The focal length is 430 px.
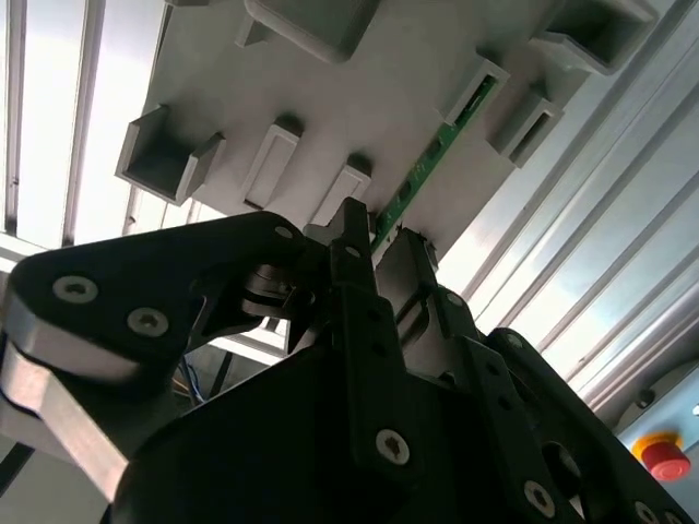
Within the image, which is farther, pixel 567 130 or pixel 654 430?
pixel 654 430

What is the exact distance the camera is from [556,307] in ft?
1.04

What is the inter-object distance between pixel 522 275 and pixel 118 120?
284mm

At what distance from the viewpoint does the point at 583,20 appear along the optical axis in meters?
0.21

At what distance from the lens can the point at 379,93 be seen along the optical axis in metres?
0.24

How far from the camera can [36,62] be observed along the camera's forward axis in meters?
0.25

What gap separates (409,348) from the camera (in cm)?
12.4

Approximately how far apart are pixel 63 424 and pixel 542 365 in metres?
0.11

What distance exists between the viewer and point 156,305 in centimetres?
7.6

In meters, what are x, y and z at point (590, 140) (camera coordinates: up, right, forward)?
(0.070, 0.143, 0.253)

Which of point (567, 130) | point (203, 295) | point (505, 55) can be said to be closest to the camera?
point (203, 295)

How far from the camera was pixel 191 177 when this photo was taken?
0.23 meters

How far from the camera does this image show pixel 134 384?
6.8 cm

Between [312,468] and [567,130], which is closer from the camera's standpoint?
[312,468]

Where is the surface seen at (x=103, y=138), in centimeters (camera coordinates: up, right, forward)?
(7.5, -15.3, 26.7)

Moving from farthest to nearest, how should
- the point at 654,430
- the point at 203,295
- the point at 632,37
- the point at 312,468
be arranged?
the point at 654,430
the point at 632,37
the point at 203,295
the point at 312,468

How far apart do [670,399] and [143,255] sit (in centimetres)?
37.2

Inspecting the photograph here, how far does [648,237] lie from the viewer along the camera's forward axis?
0.932 feet

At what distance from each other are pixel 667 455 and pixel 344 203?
1.085 feet

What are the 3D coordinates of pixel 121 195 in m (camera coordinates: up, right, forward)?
(0.042, -0.152, 0.289)

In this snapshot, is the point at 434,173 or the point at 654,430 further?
the point at 654,430

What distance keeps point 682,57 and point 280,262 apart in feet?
0.83

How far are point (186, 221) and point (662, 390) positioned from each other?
1.218ft
